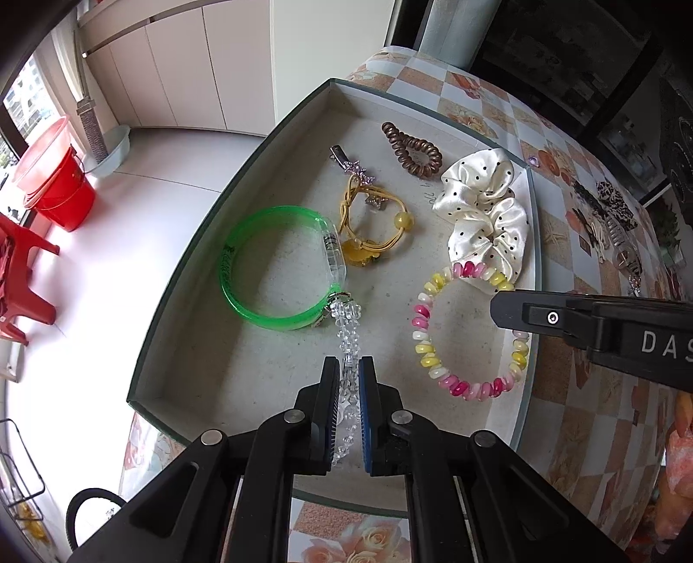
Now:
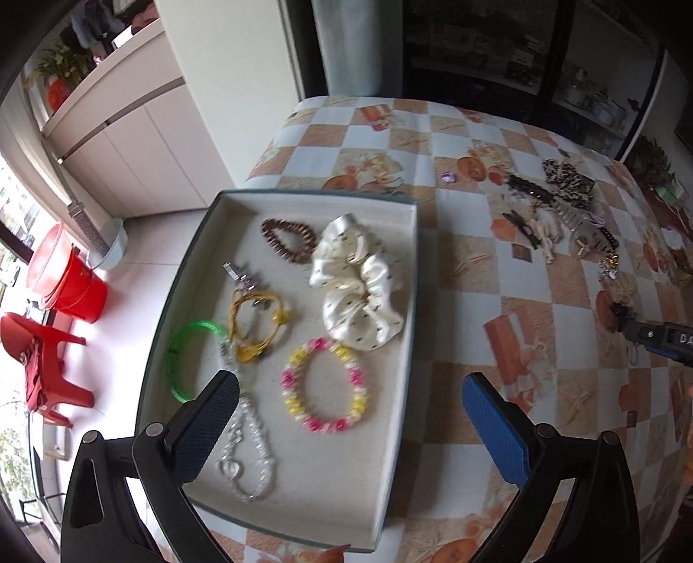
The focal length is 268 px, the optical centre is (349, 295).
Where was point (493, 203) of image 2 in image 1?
[566, 197]
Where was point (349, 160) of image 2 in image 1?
[450, 109]
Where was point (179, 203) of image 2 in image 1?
[198, 121]
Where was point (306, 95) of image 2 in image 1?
[392, 43]
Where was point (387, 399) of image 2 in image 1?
[499, 340]
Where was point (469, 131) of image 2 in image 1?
[543, 131]
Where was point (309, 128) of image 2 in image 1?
[404, 68]
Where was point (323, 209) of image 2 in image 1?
[439, 137]
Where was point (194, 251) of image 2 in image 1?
[293, 122]
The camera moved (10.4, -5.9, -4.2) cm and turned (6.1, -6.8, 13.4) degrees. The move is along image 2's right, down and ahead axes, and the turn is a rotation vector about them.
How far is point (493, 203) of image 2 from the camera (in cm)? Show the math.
Match in image 1: (566, 197)
Lens distortion: too large to triangulate
Depth ≈ 26.9 cm
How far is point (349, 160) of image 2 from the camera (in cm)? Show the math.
Match in image 1: (450, 109)
Lens distortion: too large to triangulate
Depth ≈ 31.3 cm
